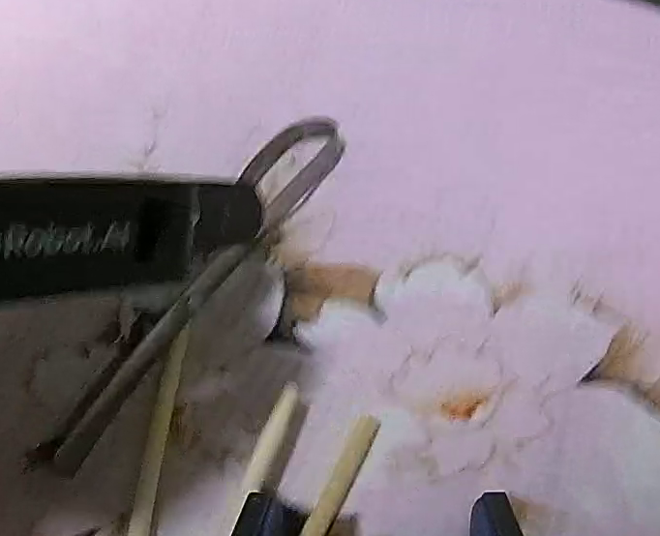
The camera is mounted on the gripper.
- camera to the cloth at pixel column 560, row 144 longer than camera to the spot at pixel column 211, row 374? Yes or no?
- yes
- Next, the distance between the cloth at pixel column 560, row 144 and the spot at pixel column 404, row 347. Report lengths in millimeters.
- That's roughly 96 mm.
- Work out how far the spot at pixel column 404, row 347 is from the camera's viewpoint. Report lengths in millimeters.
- I'd estimate 143 mm.
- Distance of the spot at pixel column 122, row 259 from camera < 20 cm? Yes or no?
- yes
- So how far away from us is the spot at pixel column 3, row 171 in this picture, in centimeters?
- Close to 23.3 cm.
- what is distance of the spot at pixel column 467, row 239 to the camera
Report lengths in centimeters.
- The depth is 16.5 cm.
